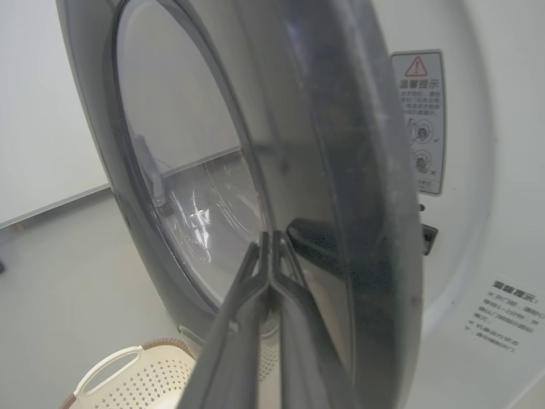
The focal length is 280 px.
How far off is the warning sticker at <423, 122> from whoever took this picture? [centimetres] 15.7 cm
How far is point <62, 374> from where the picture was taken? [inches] 22.0 in
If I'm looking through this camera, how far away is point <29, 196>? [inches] 39.7 in
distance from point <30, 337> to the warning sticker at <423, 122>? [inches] 34.1 in
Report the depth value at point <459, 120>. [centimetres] 14.4 cm
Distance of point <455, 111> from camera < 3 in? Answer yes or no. No
